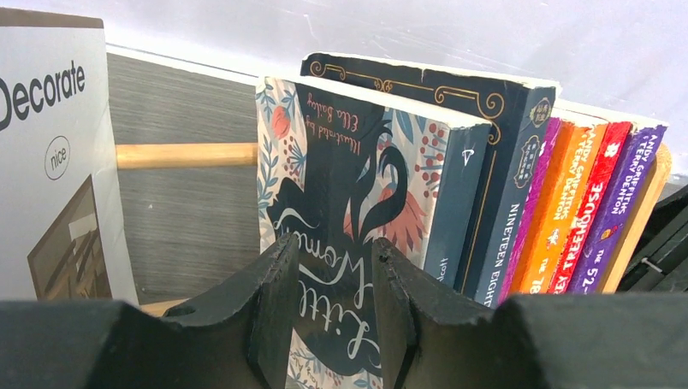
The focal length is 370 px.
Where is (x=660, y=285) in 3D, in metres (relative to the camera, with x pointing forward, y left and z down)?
(0.214, -0.184, 0.053)

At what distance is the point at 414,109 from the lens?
12.3cm

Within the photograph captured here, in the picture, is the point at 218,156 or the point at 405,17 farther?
the point at 405,17

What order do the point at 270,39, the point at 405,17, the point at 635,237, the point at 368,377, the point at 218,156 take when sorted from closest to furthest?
the point at 368,377
the point at 635,237
the point at 218,156
the point at 405,17
the point at 270,39

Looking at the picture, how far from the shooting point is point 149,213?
0.321 metres

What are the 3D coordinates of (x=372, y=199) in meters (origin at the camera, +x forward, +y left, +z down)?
(0.135, -0.010, 0.002)

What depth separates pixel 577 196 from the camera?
16.2 cm

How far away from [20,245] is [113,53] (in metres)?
0.337

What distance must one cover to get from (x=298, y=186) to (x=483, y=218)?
0.254ft

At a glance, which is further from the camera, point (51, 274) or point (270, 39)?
point (270, 39)

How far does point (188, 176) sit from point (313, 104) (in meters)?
0.238

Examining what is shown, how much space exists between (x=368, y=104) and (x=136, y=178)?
281 millimetres

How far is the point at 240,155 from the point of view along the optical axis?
240 mm

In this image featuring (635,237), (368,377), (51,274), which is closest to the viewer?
(51,274)

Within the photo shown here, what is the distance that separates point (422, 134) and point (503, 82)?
31mm

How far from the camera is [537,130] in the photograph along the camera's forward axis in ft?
0.401

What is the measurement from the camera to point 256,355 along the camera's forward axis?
72 millimetres

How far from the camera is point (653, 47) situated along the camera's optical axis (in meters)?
0.378

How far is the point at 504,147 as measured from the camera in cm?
12.0

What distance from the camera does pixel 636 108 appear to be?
46.3 centimetres

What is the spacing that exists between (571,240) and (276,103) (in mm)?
152

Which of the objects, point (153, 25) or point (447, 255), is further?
point (153, 25)

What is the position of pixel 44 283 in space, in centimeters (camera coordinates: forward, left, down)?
(11.8, 9.8, 2.9)
